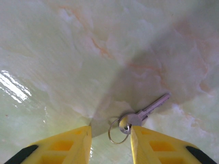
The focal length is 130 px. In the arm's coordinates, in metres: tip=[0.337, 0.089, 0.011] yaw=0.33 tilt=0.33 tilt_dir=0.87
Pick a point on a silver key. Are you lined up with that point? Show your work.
Silver key: at (145, 112)
Where the gripper would land: (110, 123)
Offset right in the picture: about 0.027 m
Offset up in the picture: about 0.005 m
Picture right, in the arm's axes = (cos(yaw), sin(yaw)) = (cos(0.33), sin(0.33)) = (0.946, 0.324)
Picture up, in the arm's axes = (-sin(yaw), cos(yaw)) = (-0.324, 0.946)
Move = offset right * picture right + offset up * picture up = 0.027 * (0.946, 0.324) + 0.005 * (-0.324, 0.946) = (0.024, 0.013) m
Target = tip + move = (0.337, 0.089) + (0.024, 0.013) = (0.361, 0.102) m
Length of the move = sqrt(0.024^2 + 0.013^2) = 0.027 m
Lined up (within 0.02 m)? 0.027 >= 0.02, so no
